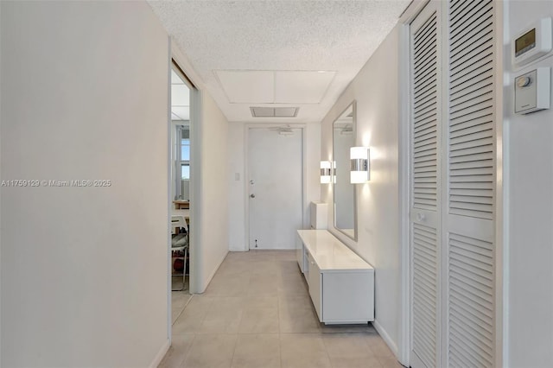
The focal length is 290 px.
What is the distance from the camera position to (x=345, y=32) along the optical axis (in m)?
2.09

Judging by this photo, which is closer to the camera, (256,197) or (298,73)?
(298,73)

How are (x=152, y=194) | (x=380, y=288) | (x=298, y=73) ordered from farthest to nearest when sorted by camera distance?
1. (x=298, y=73)
2. (x=380, y=288)
3. (x=152, y=194)

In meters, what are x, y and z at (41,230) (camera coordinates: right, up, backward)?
(-0.81, -0.16, -0.98)

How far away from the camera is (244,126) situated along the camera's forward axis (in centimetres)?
520

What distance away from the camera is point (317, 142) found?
527 centimetres

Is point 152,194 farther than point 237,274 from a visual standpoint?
No

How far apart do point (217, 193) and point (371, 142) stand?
7.79 feet

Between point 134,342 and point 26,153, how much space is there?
118cm

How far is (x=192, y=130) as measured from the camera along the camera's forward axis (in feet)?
10.5

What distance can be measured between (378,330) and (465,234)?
1.38 metres

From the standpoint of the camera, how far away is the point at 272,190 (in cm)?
533

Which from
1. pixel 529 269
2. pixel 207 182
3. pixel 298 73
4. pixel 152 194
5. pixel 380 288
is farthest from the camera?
pixel 207 182

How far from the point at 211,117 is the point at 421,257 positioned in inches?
117

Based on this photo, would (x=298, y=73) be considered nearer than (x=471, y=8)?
No

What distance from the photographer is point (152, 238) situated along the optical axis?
1861 millimetres

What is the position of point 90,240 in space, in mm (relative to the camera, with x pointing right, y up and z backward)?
(-802, -244, -1230)

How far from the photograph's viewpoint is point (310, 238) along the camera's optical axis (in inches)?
143

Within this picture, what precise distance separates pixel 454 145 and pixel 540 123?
0.57m

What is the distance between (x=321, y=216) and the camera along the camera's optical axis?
4.42m

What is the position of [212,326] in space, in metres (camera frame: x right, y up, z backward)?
(-0.55, -1.22, -2.44)

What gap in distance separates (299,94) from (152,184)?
2.28 metres

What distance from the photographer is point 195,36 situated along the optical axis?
2174 mm
